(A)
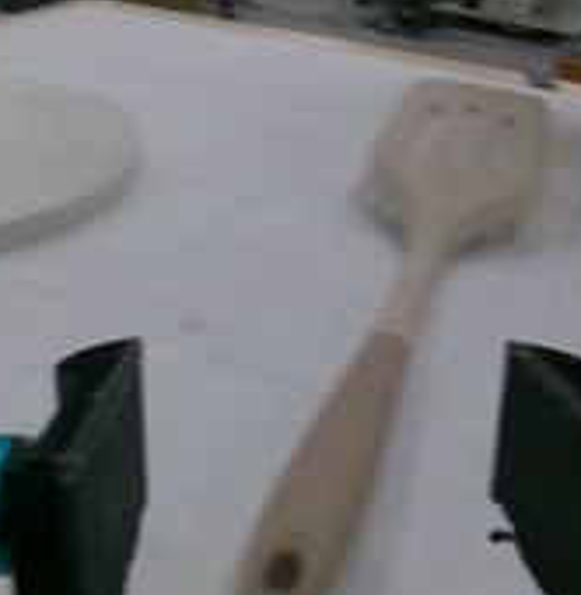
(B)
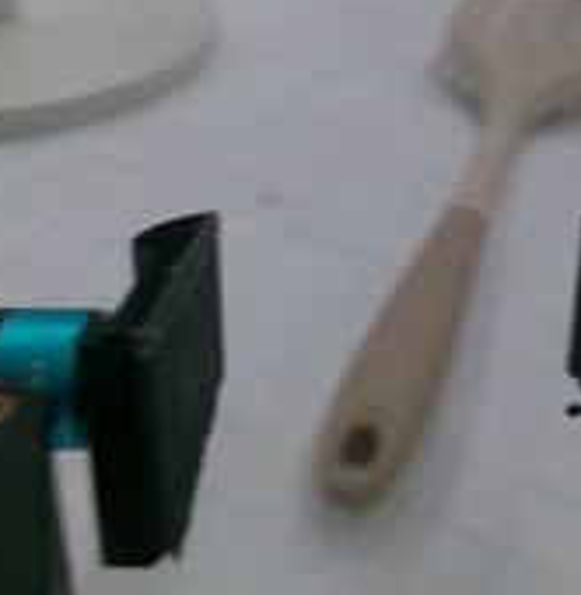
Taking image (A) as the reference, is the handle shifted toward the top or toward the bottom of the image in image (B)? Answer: toward the top
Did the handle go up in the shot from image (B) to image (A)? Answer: no
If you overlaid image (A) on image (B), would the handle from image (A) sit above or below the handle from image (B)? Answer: below
